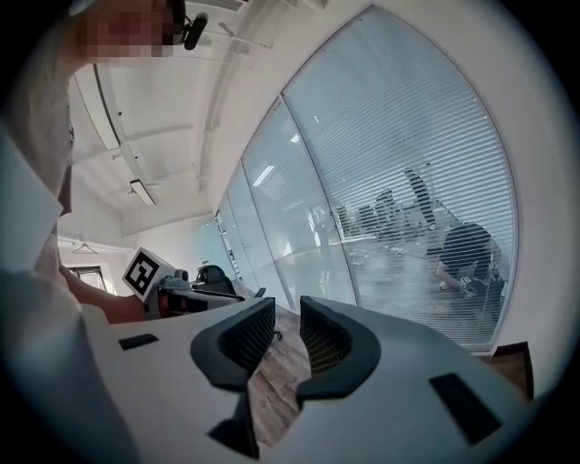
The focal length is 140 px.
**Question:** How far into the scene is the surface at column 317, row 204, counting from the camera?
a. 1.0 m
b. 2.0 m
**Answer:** a.

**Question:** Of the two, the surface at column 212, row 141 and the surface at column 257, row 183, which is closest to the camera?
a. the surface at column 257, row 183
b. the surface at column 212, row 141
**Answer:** a.

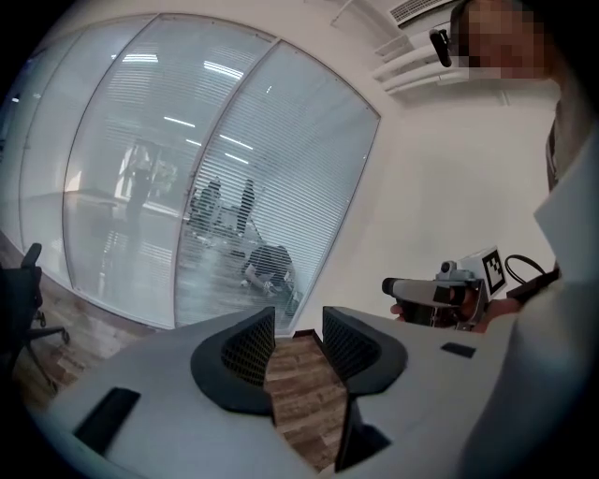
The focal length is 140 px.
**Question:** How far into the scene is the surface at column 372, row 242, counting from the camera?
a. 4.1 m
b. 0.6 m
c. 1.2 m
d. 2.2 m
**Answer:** c.

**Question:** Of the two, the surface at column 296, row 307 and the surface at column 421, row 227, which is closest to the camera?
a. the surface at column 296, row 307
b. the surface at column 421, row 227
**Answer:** b.

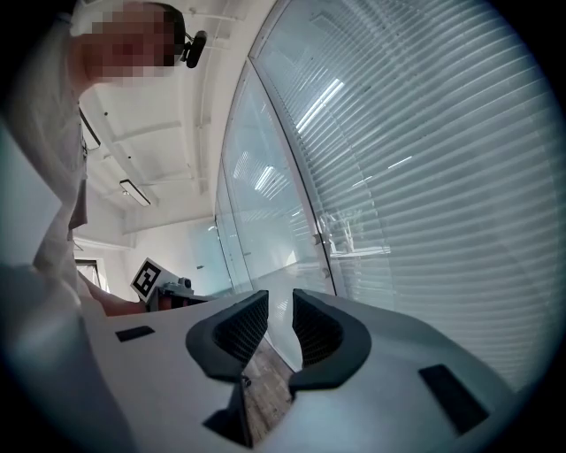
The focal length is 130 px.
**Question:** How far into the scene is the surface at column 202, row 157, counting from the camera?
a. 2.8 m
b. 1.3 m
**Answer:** a.

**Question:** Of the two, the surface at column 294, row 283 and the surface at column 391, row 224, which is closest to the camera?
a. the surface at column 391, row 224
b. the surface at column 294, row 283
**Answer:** a.

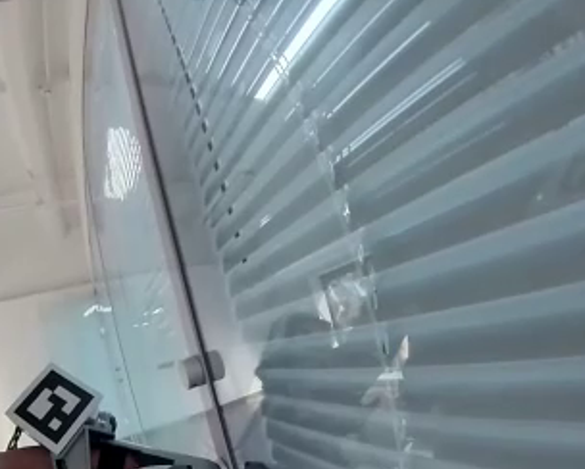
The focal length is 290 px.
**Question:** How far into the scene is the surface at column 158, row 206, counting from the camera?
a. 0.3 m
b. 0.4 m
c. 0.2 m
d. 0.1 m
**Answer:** a.

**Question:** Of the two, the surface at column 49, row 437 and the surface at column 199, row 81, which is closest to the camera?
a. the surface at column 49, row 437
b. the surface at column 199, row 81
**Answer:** a.

